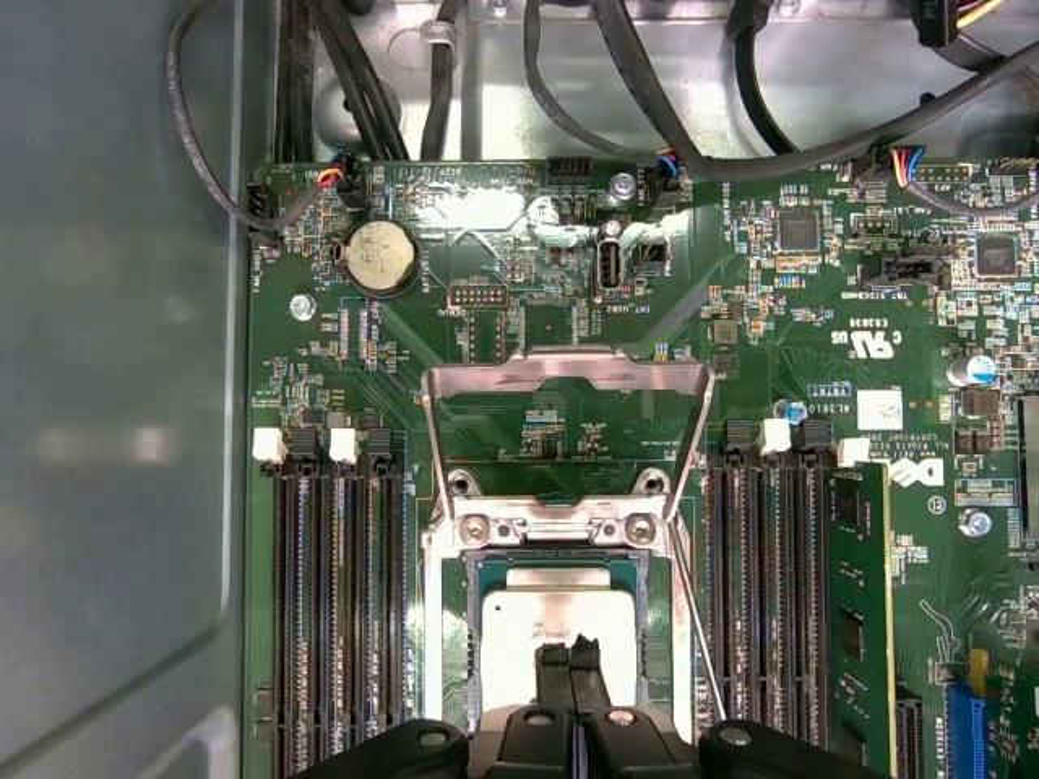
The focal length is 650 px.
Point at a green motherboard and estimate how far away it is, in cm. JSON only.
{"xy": [776, 333], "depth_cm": 18.7}
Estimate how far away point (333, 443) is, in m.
0.169
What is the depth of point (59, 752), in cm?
11.6
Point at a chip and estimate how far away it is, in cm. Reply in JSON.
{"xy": [997, 250], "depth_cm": 18.7}
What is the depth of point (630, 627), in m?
0.176
